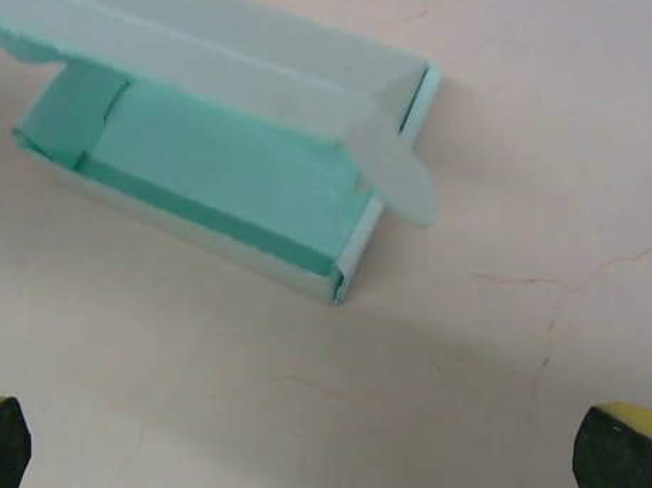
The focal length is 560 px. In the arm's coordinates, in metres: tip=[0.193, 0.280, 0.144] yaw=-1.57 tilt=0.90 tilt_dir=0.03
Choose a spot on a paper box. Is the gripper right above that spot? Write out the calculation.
Paper box: at (210, 166)
Spot straight below the gripper: (312, 462)
Offset right in the picture ≈ -0.047 m
Offset up in the picture ≈ 0.131 m
Picture right, in the arm's axes = (cos(yaw), sin(yaw)) = (cos(-1.57), sin(-1.57)) = (0.001, -1.000)
Picture up, in the arm's axes = (-sin(yaw), cos(yaw)) = (1.000, 0.001)
Move = offset right · picture right + offset up · picture up = -0.047 · (0.001, -1.000) + 0.131 · (1.000, 0.001) = (0.131, 0.047) m
Target = tip + move = (0.193, 0.280) + (0.131, 0.047) = (0.324, 0.327) m
Distance to move = √(0.131² + 0.047²) = 0.139 m
Lined up (within 0.02 m)? 0.139 ≥ 0.02, so no
